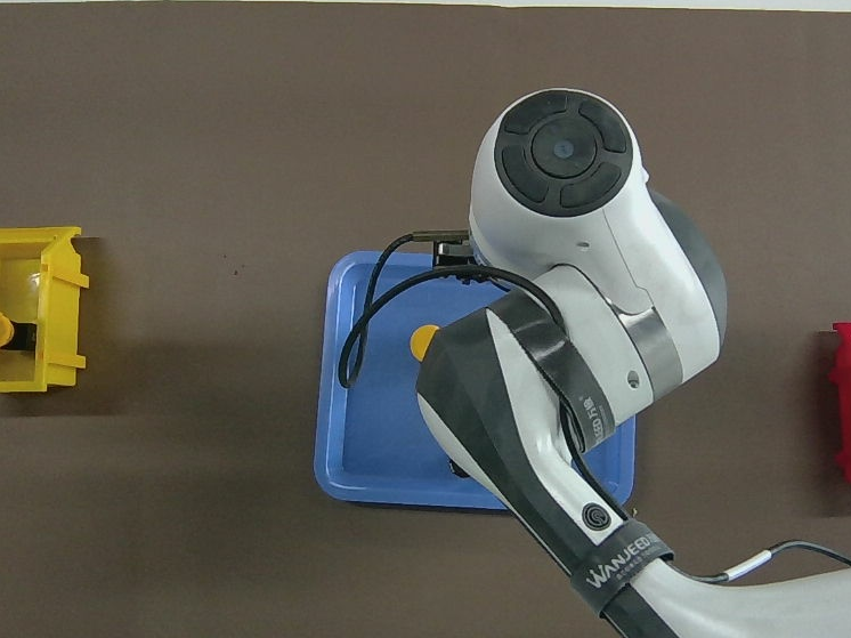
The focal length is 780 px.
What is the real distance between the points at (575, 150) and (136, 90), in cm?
69.3
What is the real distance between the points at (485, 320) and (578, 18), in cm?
59.0
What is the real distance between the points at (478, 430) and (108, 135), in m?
0.700
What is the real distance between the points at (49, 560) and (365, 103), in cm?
59.9
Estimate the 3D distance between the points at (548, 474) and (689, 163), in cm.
58.7
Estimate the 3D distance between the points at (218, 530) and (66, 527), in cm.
15.9
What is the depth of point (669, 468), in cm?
84.2
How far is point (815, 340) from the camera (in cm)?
85.2
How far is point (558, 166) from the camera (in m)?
0.385
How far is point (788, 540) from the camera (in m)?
0.836
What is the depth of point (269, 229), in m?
0.876
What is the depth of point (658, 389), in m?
0.430
